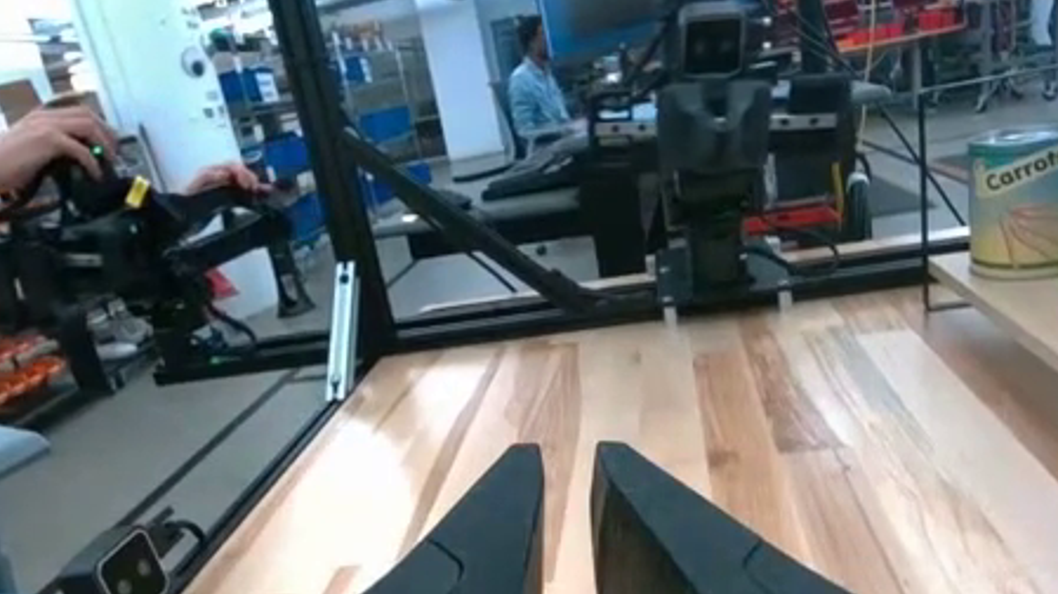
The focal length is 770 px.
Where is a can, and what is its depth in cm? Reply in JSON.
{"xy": [1028, 182], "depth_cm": 51.6}
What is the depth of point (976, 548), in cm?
35.1
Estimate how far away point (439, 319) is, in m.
0.842
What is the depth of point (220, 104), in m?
3.606
